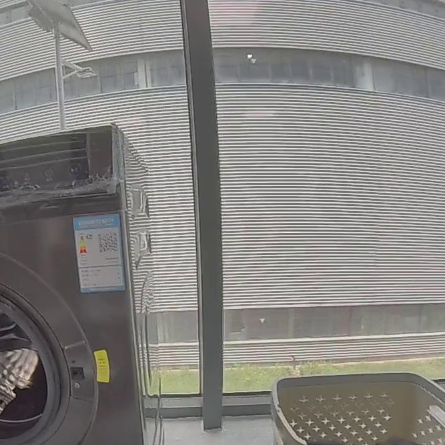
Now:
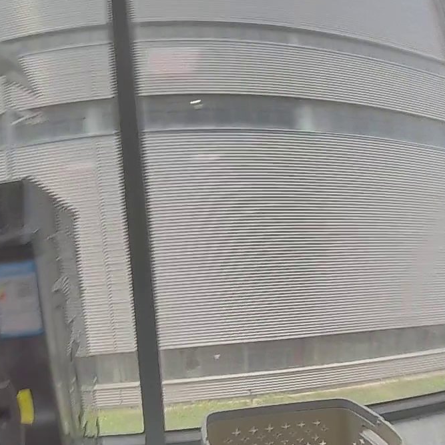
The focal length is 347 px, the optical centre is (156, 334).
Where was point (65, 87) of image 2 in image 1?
[114, 40]
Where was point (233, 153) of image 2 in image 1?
[299, 112]
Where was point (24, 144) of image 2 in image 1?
[74, 99]
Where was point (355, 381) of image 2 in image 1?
[400, 355]
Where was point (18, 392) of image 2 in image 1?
[94, 350]
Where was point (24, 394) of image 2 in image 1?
[100, 353]
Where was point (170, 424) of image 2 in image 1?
[225, 387]
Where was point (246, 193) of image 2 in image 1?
[311, 154]
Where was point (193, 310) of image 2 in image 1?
[250, 272]
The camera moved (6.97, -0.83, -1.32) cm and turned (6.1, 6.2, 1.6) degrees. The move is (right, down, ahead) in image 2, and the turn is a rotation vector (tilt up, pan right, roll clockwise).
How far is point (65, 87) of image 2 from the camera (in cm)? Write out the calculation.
Same point in image 1: (114, 40)
Lens distortion: too large to triangulate
Depth ≈ 99.6 cm
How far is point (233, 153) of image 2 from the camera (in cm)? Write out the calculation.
Same point in image 1: (299, 112)
Lens distortion: too large to triangulate
Depth ≈ 106.6 cm
